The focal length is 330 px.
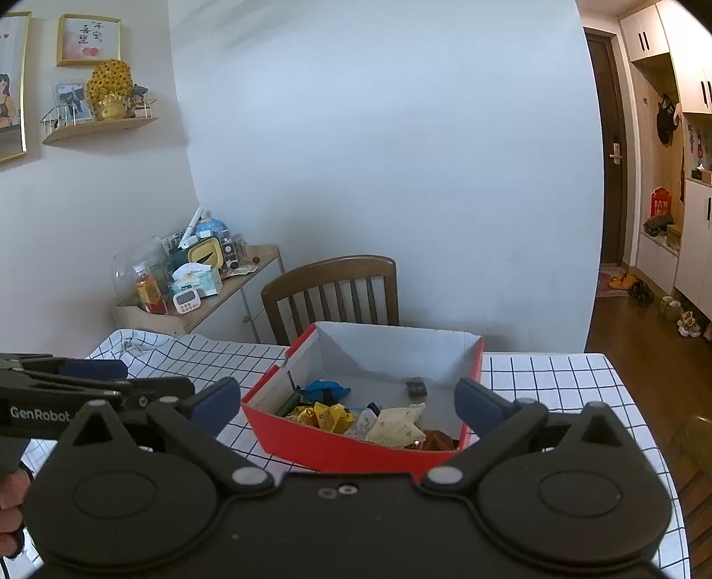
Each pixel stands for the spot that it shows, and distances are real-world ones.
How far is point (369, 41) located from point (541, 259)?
985 millimetres

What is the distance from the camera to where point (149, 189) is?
1023mm

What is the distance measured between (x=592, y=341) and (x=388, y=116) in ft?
5.644

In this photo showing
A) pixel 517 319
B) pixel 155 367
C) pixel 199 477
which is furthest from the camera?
pixel 517 319

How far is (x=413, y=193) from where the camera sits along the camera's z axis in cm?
108.3

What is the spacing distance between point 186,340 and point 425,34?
1183 millimetres

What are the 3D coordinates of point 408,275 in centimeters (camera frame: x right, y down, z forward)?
(22.1, -10.6, 123.1)

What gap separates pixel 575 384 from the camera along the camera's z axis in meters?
0.444

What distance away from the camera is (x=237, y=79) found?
3.320ft

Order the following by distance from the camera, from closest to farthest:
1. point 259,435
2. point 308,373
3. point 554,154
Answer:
point 259,435, point 308,373, point 554,154

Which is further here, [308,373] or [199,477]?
[308,373]

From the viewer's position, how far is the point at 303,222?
1.236 metres

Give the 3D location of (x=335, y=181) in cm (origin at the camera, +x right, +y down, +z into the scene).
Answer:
(-5.1, -43.7, 113.2)

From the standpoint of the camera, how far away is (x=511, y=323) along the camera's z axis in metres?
1.210

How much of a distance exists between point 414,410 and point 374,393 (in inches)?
5.99

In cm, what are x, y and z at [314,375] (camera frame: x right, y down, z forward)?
(-6.0, 12.5, 56.1)

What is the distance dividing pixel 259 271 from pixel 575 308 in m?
1.240

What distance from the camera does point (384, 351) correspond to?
0.527 metres

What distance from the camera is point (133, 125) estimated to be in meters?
0.847

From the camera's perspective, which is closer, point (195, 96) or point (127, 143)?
point (127, 143)

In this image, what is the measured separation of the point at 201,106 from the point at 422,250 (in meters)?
1.077

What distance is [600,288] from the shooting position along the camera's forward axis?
2.056 metres

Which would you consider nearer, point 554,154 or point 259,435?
point 259,435
